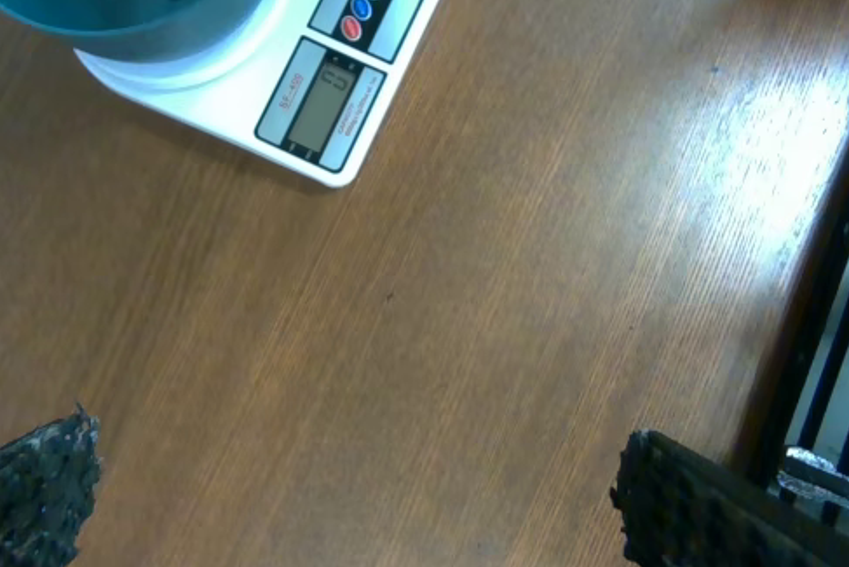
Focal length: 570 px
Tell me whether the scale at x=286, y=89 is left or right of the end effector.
Left.
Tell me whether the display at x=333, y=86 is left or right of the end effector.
Left.
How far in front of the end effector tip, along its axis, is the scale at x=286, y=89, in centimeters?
26.9 cm.
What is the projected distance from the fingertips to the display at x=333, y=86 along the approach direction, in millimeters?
270 mm.
